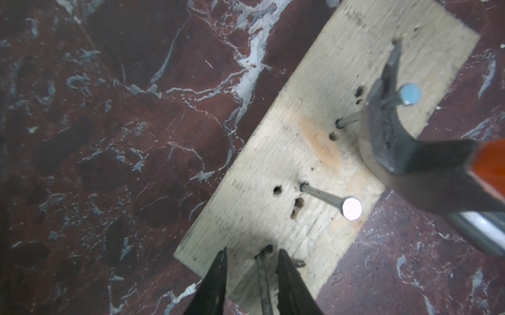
Q1. Do you know how far the fingertips are from the dark nail seen at <263, 275>? Give it in cm. Roughly is fine.
A1. The distance from the fingertips to the dark nail seen at <263, 275> is 1 centimeter.

